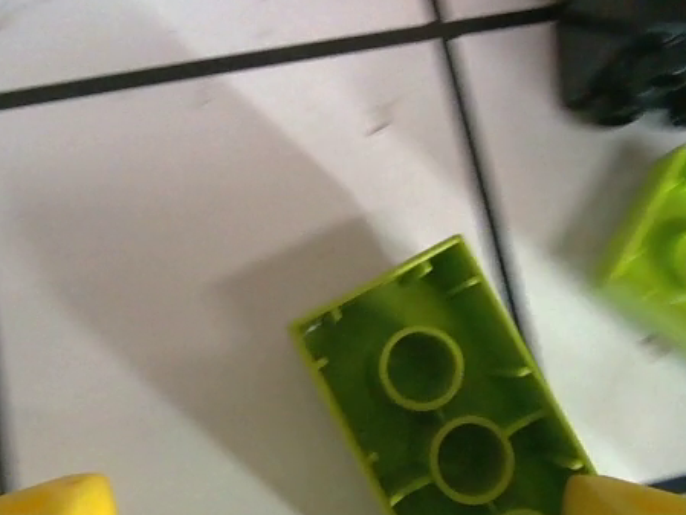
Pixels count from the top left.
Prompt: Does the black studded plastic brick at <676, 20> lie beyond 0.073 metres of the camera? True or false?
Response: true

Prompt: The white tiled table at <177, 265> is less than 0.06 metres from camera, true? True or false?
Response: false

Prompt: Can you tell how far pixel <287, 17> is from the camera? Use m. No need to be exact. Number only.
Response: 0.13

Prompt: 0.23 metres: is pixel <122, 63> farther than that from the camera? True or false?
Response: false

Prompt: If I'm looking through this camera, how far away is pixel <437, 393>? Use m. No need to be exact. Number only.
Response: 0.11

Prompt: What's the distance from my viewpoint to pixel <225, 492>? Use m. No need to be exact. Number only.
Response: 0.11

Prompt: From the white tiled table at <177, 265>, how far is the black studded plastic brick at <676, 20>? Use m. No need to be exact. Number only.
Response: 0.09

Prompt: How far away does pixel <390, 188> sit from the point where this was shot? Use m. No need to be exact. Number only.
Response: 0.12

